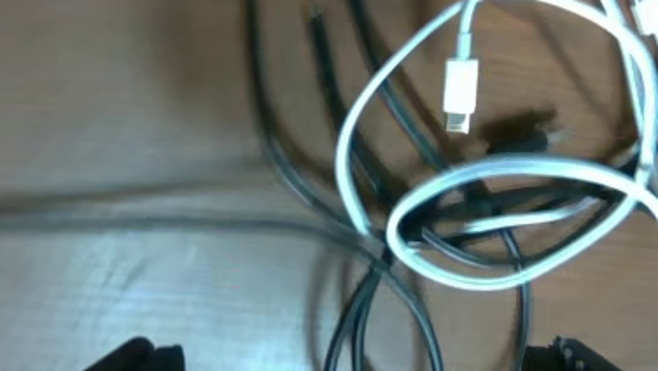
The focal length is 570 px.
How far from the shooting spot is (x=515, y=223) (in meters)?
0.23

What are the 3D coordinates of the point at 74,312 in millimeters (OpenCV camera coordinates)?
(-92, 46, 210)

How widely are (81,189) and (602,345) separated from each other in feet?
0.76

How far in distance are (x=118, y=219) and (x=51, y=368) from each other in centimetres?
6.1

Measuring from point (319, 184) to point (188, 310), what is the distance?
0.224ft

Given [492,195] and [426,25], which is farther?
[492,195]

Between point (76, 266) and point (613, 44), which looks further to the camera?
point (613, 44)

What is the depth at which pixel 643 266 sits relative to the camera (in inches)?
9.99

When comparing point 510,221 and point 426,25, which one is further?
point 510,221

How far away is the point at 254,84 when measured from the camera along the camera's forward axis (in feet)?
0.67

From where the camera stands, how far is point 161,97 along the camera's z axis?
19.9cm

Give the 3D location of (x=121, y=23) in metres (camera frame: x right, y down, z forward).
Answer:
(-0.069, -0.054, 0.192)

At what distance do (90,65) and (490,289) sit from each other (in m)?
0.18

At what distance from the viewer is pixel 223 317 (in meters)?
0.22

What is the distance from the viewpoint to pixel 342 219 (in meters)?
0.22

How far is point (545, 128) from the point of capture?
0.754ft

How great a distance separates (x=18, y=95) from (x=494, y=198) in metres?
0.18

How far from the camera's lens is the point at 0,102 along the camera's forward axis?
7.49 inches

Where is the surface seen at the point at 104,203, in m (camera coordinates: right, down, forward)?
(-0.079, 0.006, 0.204)

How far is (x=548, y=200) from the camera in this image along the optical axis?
235mm

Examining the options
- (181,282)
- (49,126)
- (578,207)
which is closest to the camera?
(49,126)

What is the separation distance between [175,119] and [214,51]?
27 millimetres

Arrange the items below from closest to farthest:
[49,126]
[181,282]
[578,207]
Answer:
[49,126]
[181,282]
[578,207]
